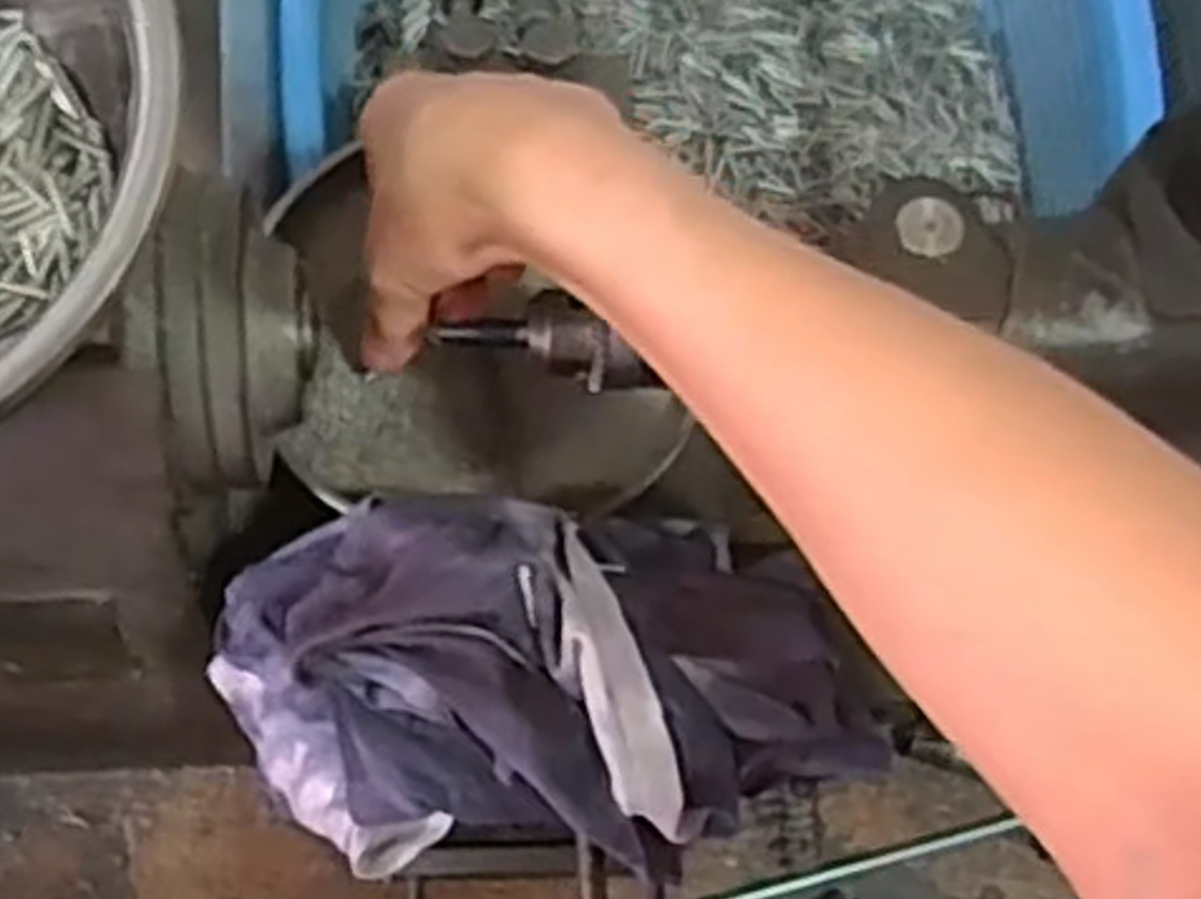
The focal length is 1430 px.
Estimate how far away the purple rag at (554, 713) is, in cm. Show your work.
Endpoints: (209, 679), (876, 687)
Actual size: about 17.9 cm
Size in pixels = sqrt((876 - 209)^2 + (687 - 679)^2) = 667 px
Depth = focal length * actual size / size in pixels = 1430 * 17.9 / 667 = 38.4 cm
